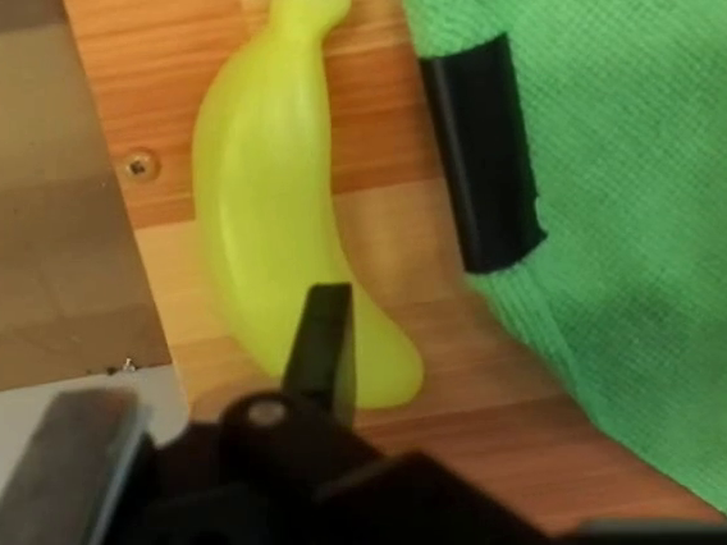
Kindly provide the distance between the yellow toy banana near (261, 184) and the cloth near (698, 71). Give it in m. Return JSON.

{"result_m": 0.095}

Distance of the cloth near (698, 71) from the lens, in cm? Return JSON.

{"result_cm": 19.2}

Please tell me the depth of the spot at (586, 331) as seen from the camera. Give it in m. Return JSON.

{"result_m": 0.213}

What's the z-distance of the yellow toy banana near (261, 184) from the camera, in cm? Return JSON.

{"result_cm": 19.1}

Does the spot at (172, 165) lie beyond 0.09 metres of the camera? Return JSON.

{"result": true}

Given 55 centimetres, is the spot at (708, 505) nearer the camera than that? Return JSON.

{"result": true}

